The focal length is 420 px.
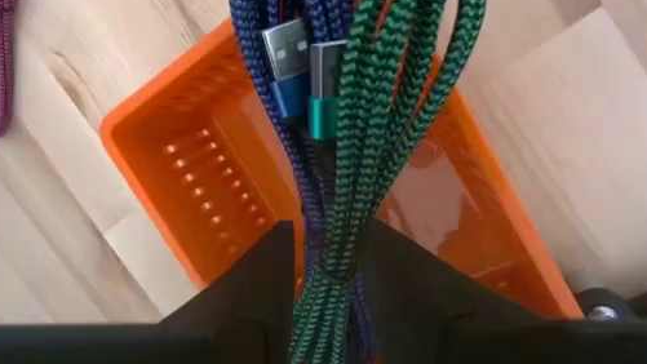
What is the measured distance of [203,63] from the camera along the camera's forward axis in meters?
0.135

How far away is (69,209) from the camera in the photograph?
0.844 ft

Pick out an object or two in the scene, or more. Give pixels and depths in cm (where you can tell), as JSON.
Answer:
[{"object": "basket", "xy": [159, 176], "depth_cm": 15.6}, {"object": "coiled green braided USB cable", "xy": [398, 72]}]

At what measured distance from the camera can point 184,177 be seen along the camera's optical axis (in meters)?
0.167

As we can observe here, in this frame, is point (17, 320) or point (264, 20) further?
point (17, 320)

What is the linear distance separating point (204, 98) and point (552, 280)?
138 millimetres

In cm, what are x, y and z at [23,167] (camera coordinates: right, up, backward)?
(-19.4, 0.9, -25.5)

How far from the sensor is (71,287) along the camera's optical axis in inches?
10.97

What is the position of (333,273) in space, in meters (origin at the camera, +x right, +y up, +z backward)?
(0.002, -0.024, -0.110)

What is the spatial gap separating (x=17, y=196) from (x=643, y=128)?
13.57 inches

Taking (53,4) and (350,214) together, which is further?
(53,4)

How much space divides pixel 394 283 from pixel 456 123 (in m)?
0.059

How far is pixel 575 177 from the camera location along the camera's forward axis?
0.610ft

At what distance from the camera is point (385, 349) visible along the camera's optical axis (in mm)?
89

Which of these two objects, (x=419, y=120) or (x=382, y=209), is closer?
(x=419, y=120)

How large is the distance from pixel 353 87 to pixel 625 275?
0.173m

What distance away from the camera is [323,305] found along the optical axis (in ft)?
0.371

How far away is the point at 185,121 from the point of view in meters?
0.172
